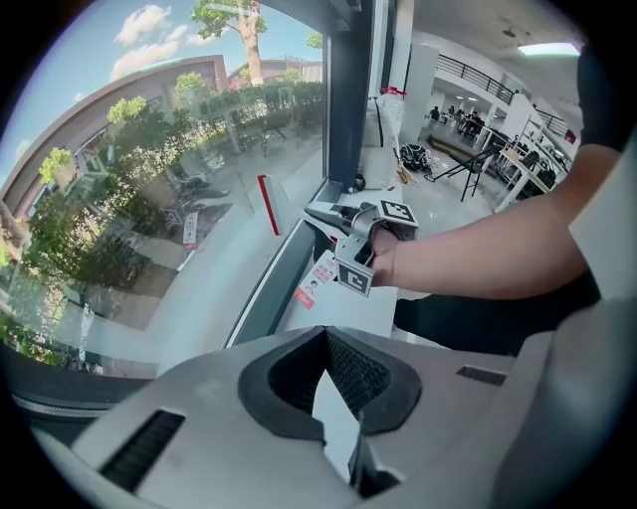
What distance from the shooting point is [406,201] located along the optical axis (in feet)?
4.285

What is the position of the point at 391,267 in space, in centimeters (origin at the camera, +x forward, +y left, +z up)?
(18.8, -9.3, -1.9)

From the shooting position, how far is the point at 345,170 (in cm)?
58.7

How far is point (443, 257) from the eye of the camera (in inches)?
5.86

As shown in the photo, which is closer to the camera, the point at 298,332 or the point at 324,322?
the point at 298,332

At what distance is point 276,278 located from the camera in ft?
1.291

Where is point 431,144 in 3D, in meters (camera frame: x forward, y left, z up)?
(2.616, -2.607, 2.591)

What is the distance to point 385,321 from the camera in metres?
0.372

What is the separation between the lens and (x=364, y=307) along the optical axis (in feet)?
1.299

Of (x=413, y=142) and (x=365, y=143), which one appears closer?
(x=365, y=143)

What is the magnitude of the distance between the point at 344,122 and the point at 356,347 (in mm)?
630

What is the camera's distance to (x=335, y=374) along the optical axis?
3.55 inches

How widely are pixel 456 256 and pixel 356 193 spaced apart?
2.045ft

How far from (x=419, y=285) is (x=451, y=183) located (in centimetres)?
245.0

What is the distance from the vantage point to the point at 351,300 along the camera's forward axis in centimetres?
40.8

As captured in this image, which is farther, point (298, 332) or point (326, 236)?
point (326, 236)

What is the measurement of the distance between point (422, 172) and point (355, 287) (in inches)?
91.01

